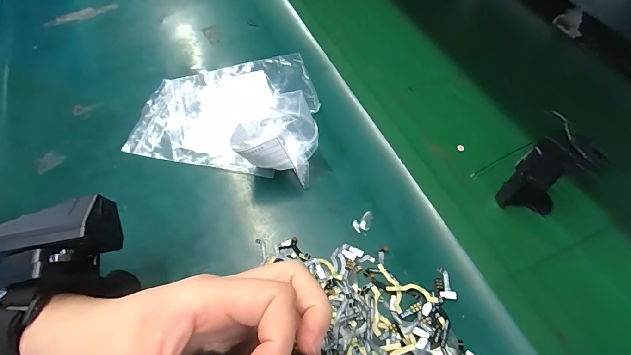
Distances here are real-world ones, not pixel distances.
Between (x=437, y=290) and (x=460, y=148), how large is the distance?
14.8 cm

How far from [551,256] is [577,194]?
0.074 m

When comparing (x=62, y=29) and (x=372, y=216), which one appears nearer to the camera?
(x=372, y=216)

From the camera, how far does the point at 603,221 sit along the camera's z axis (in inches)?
11.51

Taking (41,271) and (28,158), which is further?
(28,158)

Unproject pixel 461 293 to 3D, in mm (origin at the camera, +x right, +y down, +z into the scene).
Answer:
(107, 85, 250)

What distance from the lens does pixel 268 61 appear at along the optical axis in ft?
1.262

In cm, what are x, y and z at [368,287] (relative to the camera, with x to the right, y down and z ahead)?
(3.9, 8.2, 25.5)

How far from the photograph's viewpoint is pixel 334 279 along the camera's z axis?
0.259 metres

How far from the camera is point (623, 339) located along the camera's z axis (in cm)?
24.3

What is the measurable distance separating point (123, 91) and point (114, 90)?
0.012 m

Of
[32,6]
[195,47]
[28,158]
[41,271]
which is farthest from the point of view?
[32,6]

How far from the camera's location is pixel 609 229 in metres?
0.288

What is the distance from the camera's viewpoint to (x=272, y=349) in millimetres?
142

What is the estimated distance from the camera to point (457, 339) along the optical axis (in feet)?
0.773

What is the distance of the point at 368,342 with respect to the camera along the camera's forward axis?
232 millimetres

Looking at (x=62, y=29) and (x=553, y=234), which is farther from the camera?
(x=62, y=29)

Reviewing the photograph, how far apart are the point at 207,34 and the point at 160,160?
18.7cm

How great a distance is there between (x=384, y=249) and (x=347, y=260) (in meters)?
0.031

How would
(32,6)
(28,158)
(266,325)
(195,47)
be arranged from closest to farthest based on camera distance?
1. (266,325)
2. (28,158)
3. (195,47)
4. (32,6)

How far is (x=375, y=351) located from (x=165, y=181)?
0.754 ft

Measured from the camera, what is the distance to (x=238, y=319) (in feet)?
0.494

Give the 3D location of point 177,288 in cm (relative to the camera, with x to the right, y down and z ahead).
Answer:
(-6.4, 5.1, 15.8)
